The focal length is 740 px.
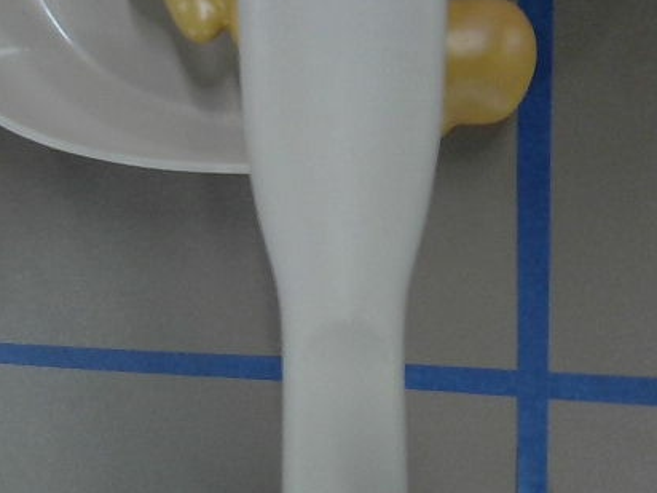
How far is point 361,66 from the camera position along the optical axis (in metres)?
0.118

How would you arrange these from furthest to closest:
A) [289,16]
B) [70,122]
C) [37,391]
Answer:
[37,391]
[70,122]
[289,16]

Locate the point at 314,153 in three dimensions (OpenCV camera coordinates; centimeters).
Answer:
(-0.2, -1.5, 12.1)

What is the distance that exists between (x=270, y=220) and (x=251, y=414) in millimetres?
180

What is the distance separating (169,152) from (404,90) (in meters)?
0.121

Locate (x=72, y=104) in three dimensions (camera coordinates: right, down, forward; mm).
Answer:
(-85, -47, 241)

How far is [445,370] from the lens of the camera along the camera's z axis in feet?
0.866

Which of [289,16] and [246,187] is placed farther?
[246,187]

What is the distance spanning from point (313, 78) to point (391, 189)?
0.86 inches

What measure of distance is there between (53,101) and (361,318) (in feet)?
0.524

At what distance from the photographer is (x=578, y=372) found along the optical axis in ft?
0.825

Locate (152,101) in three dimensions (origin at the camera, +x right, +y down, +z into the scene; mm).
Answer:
(-63, -52, 260)

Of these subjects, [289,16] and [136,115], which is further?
[136,115]

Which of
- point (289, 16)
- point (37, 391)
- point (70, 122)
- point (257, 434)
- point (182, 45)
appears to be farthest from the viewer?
point (37, 391)

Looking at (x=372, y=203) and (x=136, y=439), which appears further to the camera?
(x=136, y=439)

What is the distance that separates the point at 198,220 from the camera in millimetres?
273

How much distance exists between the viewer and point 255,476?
300 mm

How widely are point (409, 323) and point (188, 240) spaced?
0.088m

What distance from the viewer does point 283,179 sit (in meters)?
0.124

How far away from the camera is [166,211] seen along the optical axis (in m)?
0.276

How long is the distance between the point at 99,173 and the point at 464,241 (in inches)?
5.48

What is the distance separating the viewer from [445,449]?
27.3 centimetres

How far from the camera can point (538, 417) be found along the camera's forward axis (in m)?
0.260
